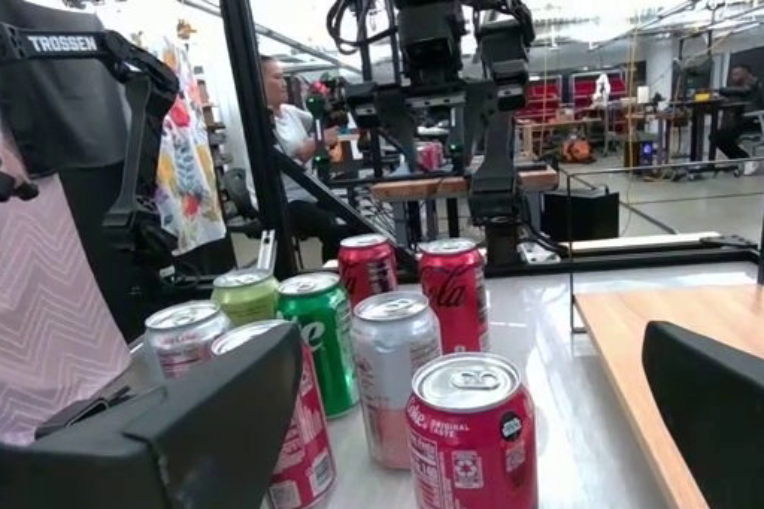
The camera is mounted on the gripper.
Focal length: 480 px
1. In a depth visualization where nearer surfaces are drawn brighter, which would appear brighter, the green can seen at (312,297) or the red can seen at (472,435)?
the red can
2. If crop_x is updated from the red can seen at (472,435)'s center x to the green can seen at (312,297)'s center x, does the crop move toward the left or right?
left
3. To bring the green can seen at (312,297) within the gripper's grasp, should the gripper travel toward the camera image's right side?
no
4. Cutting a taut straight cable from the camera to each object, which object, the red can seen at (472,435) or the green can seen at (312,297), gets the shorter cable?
the red can
